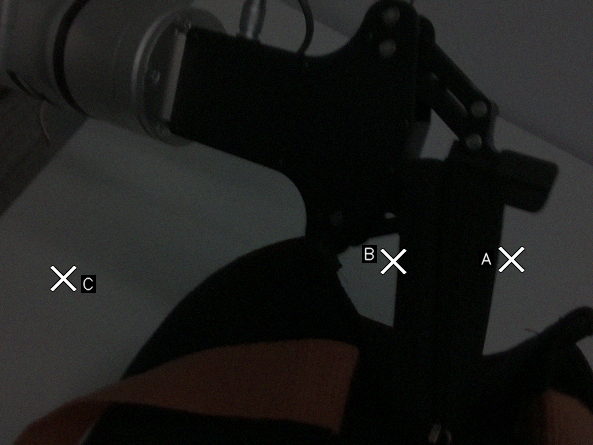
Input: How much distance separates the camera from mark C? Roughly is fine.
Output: Roughly 0.32 m.
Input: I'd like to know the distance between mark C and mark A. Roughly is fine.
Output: Roughly 0.34 m.
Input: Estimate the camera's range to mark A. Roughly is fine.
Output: Roughly 0.47 m.
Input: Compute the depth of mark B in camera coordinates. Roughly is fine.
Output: Roughly 0.42 m.
